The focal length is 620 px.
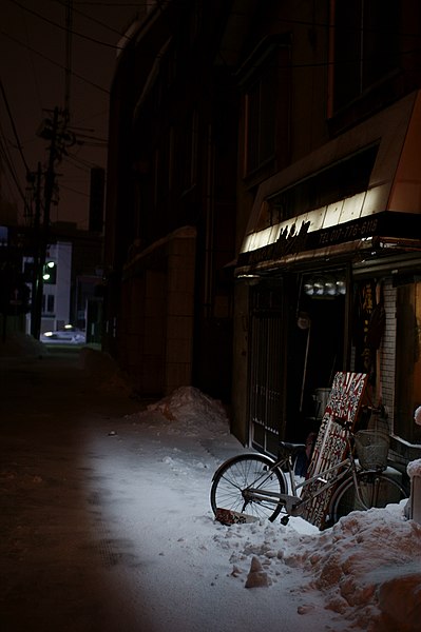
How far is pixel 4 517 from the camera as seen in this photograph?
22.8 ft

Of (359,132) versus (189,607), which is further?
(359,132)

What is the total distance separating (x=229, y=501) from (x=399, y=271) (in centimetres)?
354

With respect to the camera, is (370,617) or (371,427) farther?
(371,427)

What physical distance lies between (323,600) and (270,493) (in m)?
1.93

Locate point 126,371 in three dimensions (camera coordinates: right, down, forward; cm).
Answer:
(-316, 207, 2334)

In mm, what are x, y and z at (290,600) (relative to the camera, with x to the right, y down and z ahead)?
(627, 2231, 4879)

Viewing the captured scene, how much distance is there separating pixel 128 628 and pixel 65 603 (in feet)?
2.14

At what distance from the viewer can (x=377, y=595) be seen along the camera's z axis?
14.6 ft

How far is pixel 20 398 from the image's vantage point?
60.8 feet

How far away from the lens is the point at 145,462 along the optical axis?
10.3 meters

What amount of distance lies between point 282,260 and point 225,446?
4.73 meters

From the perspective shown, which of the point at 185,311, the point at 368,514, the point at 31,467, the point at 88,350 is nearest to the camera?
the point at 368,514

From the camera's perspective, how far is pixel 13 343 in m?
37.9

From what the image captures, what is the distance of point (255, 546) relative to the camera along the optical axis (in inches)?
232

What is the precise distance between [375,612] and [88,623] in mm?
2039

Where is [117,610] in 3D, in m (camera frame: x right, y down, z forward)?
(-0.70, 2.24, 4.73)

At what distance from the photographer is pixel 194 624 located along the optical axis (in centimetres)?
455

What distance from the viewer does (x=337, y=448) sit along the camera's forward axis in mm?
6934

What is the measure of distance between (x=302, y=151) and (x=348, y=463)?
6075mm

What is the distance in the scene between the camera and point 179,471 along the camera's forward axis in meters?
9.77

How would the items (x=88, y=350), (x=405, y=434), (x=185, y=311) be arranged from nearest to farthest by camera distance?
1. (x=405, y=434)
2. (x=185, y=311)
3. (x=88, y=350)

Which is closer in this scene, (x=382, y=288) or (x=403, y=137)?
(x=403, y=137)
